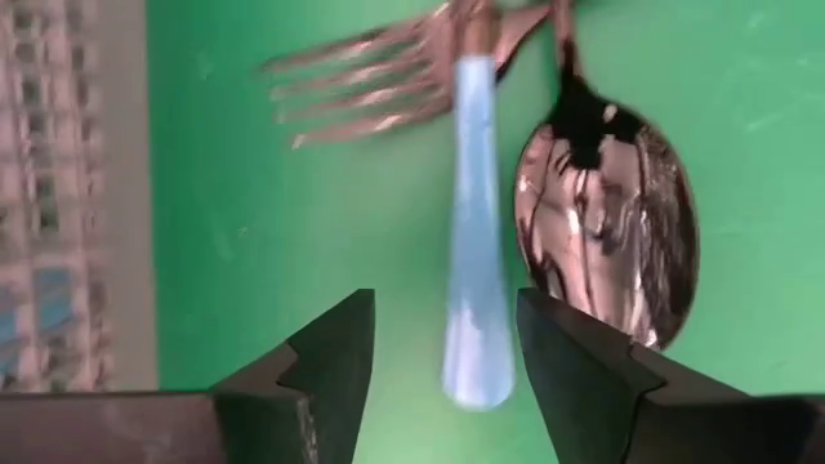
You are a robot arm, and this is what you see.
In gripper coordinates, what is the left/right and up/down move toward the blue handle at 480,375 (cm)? It's 0.9 cm to the right and 2.5 cm down in the gripper's frame.
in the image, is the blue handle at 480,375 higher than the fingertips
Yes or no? No.
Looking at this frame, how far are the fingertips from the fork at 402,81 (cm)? My estimate: 6.3 cm.
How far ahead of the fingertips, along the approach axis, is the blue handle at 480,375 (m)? Looks like 0.005 m.
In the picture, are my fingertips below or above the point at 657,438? In the picture, the fingertips are above the point at 657,438.
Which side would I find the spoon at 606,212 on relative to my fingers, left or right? The answer is right.
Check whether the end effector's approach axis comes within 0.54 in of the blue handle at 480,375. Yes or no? No.
